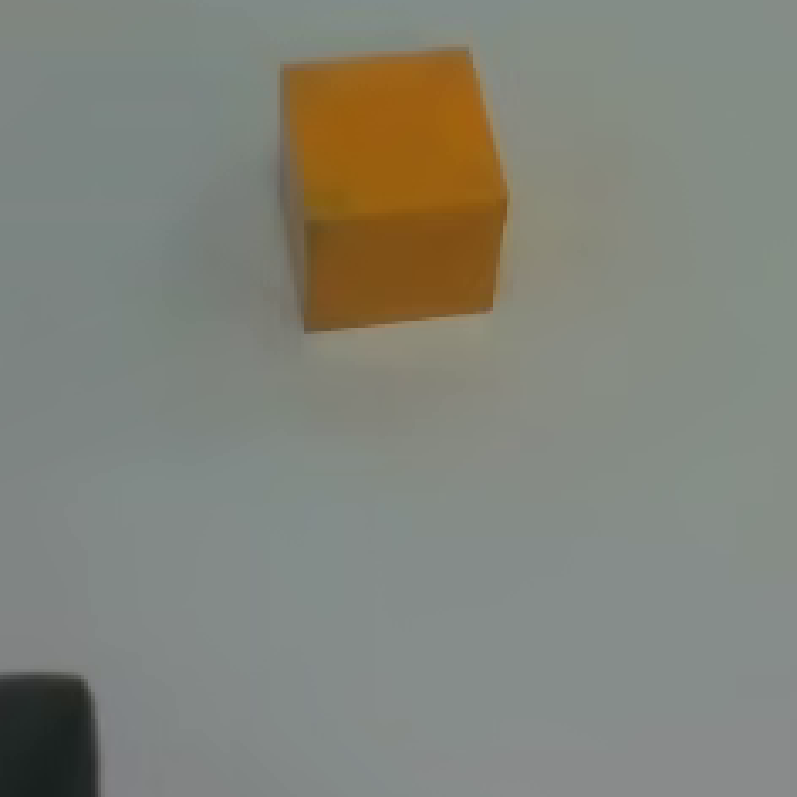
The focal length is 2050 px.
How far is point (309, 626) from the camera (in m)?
0.383
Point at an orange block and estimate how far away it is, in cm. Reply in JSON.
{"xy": [393, 167], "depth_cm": 40.3}
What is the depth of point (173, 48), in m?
0.465
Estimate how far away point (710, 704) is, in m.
0.376
